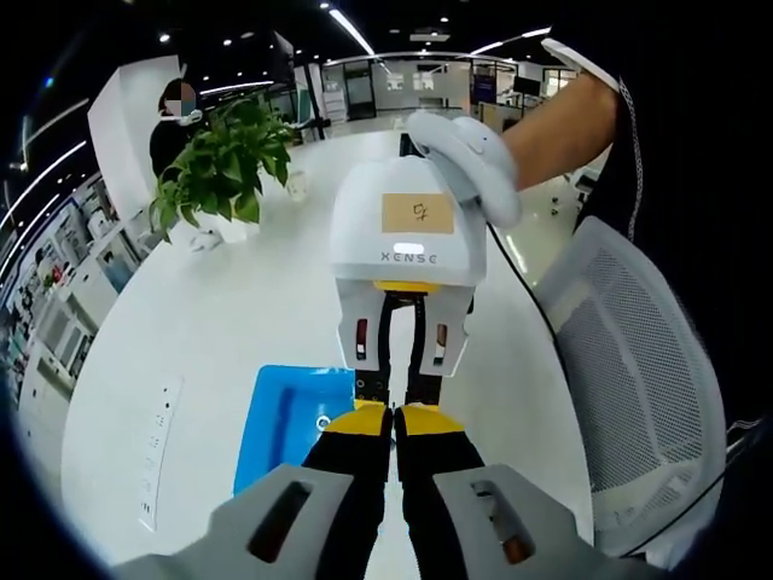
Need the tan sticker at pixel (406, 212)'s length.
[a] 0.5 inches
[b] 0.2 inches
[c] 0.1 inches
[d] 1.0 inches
d

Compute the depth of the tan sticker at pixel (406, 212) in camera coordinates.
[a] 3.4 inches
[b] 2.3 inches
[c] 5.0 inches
a

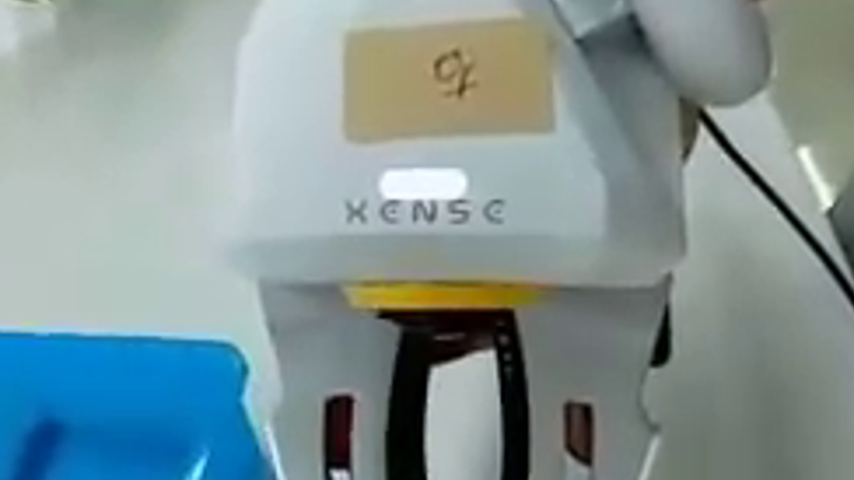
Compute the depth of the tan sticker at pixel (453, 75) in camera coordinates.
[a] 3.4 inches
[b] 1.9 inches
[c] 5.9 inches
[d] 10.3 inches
a

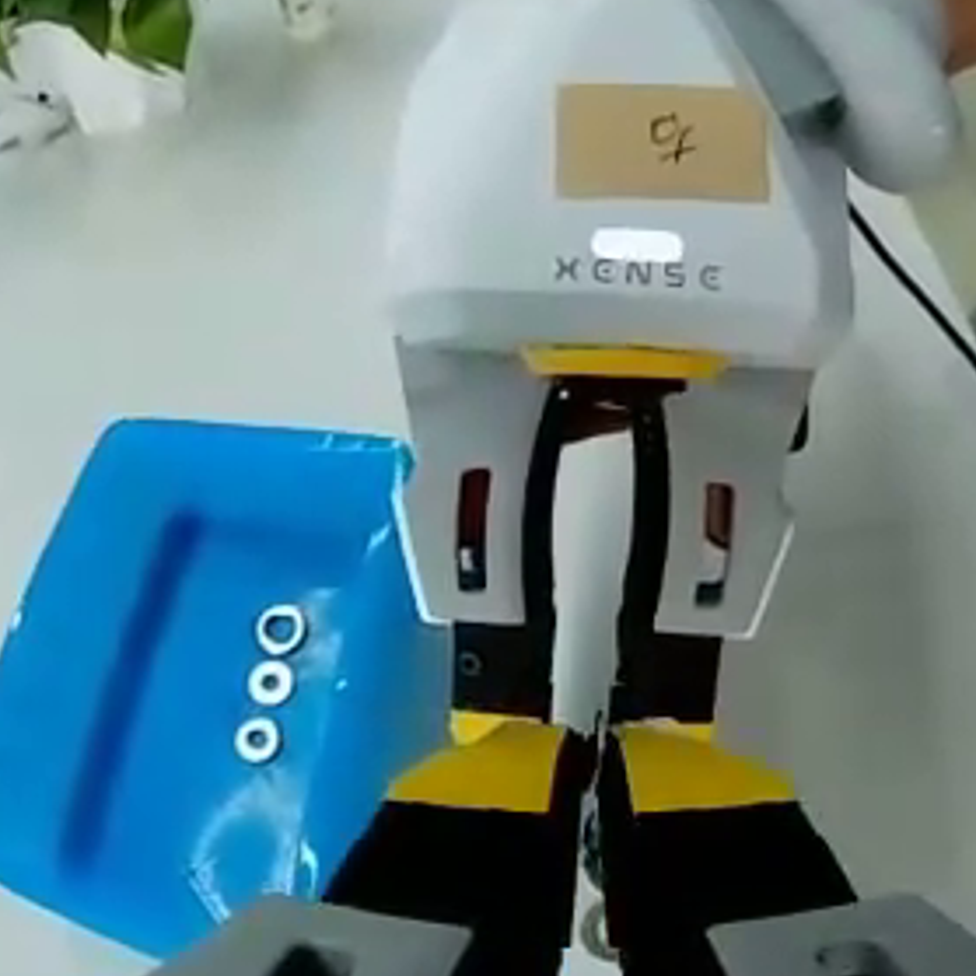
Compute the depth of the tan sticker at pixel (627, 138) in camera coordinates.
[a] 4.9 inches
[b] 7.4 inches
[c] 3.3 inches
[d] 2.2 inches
c

